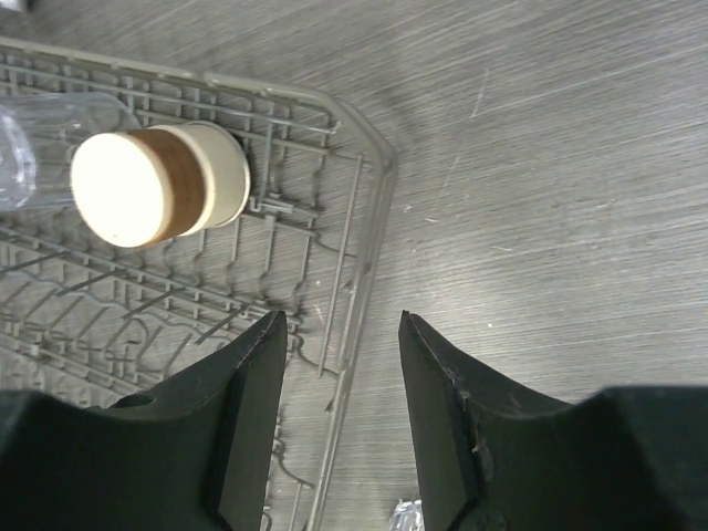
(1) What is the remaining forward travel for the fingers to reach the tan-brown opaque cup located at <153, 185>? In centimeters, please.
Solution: 10.5 centimeters
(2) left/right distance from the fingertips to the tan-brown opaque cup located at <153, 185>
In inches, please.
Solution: 4.1 inches left
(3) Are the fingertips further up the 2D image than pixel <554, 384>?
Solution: yes
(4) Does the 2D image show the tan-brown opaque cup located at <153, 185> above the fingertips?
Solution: yes
